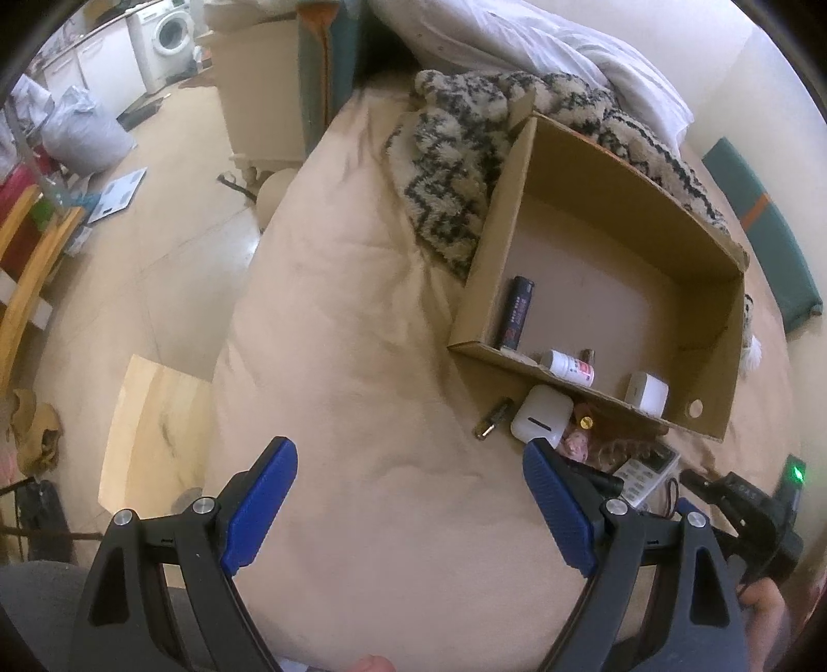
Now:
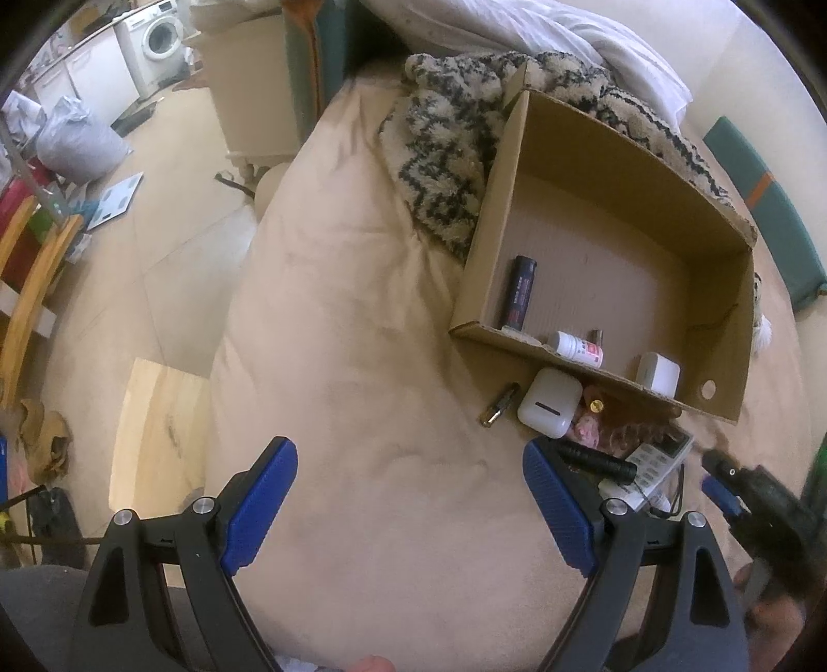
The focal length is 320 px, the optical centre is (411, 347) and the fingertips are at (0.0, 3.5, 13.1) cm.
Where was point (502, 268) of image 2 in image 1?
[502, 288]
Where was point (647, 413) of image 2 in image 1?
[635, 430]
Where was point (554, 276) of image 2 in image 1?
[551, 296]
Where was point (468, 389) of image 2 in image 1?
[464, 403]
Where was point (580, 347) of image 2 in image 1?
[573, 365]
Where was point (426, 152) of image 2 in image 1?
[432, 170]
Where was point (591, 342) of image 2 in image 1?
[583, 361]
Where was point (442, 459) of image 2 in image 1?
[438, 469]
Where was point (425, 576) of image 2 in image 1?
[419, 579]
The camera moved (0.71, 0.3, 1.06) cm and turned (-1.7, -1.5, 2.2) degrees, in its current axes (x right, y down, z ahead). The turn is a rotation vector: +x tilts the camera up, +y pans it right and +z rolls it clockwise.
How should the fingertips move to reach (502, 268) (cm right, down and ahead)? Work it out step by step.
In image 1: (502, 288)
Lens distortion: small
Without the rotation = (502, 288) rotated by (1.7, 1.5, -2.2) degrees = (509, 274)
Disparity in x = 509 − 502 = 7 px, too small to triangulate
Depth by eye ≈ 27.2 cm
Right of the camera ≈ 8.2 cm
Down from the camera ≈ -7.2 cm
Offset = (right, down, depth) − fingertips = (8.2, -7.2, 27.2) − (0.0, 3.5, 13.1) = (8.2, -10.7, 14.1) cm
Between the fingers? no
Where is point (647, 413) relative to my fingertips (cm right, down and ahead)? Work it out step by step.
In image 1: (635, 430)
Lens distortion: too large to triangulate
Depth by eye ≈ 24.6 cm
Right of the camera ≈ 23.3 cm
Down from the camera ≈ 6.4 cm
Offset = (right, down, depth) − fingertips = (23.3, 6.4, 24.6) − (0.0, 3.5, 13.1) = (23.3, 2.9, 11.5) cm
Between the fingers? no
